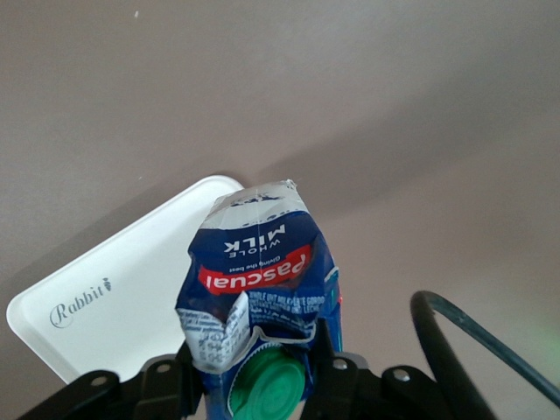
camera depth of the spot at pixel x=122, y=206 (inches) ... 14.4
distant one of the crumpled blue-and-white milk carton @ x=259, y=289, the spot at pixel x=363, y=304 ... spot at pixel x=363, y=304
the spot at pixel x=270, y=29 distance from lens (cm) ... 34.0
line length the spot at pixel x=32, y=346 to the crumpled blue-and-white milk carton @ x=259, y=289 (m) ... 0.404
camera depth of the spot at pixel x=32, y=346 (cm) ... 38.4
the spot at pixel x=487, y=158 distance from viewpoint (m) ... 0.402
